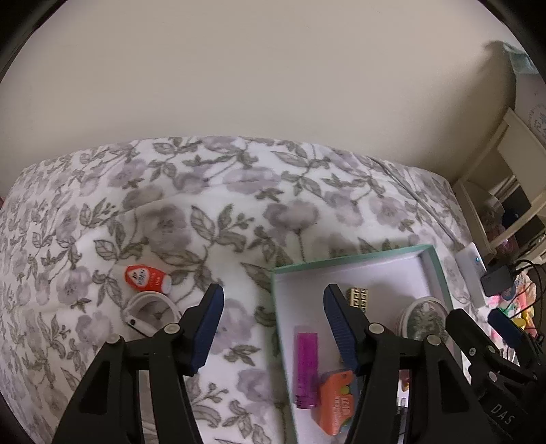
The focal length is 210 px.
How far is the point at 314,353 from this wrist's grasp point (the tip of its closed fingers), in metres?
0.099

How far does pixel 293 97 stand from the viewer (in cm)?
28.1

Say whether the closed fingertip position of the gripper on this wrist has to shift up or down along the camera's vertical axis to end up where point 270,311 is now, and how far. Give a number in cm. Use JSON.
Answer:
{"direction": "down", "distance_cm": 4.2}

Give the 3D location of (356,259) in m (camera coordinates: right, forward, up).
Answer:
(0.092, 0.215, -0.027)

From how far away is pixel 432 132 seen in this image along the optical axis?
30.1cm

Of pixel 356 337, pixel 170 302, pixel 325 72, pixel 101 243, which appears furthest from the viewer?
pixel 325 72

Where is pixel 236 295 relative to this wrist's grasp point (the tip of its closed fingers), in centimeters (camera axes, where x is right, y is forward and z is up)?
(-3.6, 7.5, -2.7)

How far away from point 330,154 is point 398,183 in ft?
0.444

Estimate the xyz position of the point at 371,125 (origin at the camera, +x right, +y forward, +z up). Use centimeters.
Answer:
(17.9, 31.2, 19.9)

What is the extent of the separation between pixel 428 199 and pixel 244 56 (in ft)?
1.320

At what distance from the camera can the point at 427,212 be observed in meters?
0.297

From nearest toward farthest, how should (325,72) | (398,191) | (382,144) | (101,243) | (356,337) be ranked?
(356,337)
(101,243)
(325,72)
(398,191)
(382,144)

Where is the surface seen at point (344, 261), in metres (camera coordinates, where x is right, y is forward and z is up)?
(0.076, 0.213, -0.028)

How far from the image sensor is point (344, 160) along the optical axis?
324 mm

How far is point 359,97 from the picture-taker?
271 mm

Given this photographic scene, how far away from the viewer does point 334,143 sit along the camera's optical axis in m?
0.348

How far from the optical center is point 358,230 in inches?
10.22

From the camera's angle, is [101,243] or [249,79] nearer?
[101,243]

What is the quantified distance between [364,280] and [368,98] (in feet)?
0.951

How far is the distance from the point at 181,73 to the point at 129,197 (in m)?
0.208

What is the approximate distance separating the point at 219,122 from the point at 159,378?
36.0cm

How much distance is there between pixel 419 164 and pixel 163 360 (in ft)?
1.740

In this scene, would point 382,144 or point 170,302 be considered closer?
point 170,302

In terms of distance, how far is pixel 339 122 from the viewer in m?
0.315

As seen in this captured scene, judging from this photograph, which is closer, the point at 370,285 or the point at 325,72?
the point at 370,285

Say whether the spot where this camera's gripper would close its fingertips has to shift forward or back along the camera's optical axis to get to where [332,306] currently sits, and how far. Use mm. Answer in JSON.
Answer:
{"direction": "back", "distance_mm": 31}

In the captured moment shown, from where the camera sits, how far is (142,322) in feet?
0.504
